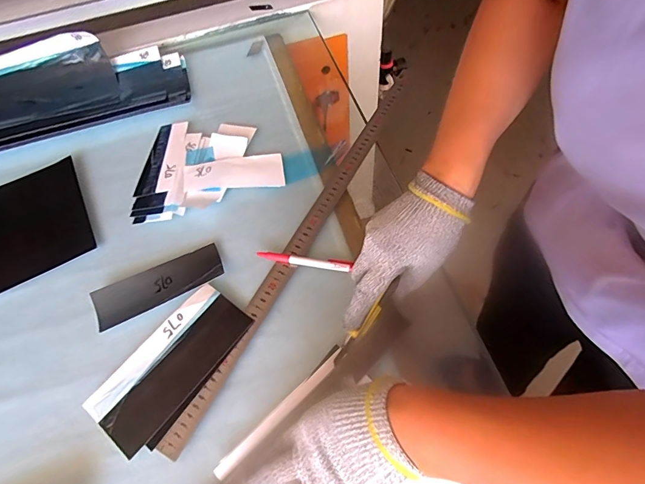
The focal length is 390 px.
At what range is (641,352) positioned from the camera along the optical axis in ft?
1.08

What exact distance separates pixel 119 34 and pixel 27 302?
54.4 cm

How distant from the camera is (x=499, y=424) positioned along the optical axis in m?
0.23

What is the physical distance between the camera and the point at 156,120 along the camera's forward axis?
24.06 inches

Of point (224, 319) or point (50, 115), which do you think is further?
point (50, 115)

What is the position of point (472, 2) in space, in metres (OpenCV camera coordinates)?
(0.723, -1.151, 1.895)

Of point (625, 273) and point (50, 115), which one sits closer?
point (625, 273)

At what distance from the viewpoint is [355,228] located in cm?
49.9

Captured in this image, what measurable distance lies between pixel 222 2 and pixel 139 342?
2.165 feet

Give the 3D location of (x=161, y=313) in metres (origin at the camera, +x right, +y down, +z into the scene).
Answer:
(-0.184, 0.082, 0.449)

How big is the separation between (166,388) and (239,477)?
121mm

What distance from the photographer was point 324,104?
95.0 centimetres

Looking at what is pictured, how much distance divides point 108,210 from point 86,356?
200 mm

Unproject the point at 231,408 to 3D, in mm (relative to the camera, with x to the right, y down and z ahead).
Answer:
(-93, 171, 406)

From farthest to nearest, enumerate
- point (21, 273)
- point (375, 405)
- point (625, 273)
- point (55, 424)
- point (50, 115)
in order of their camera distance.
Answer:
point (50, 115) > point (21, 273) > point (55, 424) > point (625, 273) > point (375, 405)

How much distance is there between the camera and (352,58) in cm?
85.3

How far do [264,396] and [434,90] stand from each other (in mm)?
1682

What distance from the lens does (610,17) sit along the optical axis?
7.80 inches

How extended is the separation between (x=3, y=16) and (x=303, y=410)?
0.73 m

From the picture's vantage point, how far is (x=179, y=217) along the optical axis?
1.693 feet

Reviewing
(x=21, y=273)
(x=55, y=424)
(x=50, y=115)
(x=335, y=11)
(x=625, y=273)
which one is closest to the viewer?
(x=625, y=273)

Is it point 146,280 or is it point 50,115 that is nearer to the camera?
point 146,280

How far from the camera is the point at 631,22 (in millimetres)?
186
